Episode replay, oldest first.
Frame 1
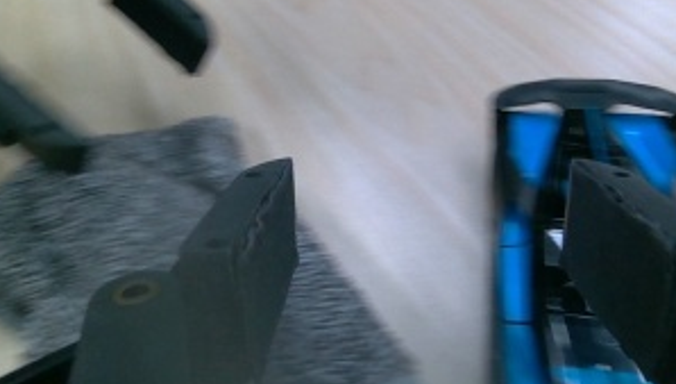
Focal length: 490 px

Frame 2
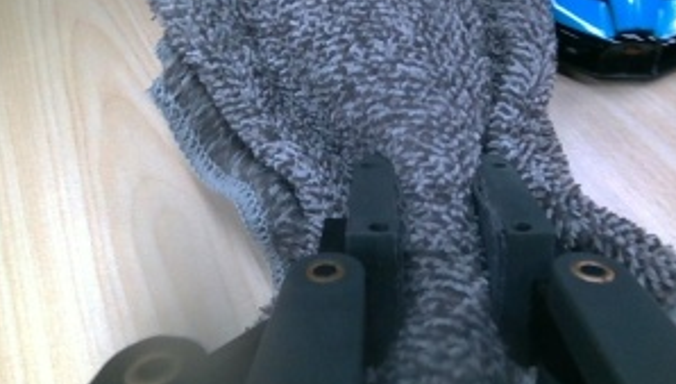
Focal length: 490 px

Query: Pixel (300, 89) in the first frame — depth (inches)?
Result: That's 9.5 inches.
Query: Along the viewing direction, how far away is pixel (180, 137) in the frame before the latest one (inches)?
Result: I'd estimate 7.9 inches.
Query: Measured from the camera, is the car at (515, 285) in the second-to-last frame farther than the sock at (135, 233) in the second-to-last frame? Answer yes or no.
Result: no
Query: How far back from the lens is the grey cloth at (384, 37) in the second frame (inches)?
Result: Roughly 4.0 inches.
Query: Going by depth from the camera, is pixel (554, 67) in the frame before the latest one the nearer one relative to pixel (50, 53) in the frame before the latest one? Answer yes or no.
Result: yes
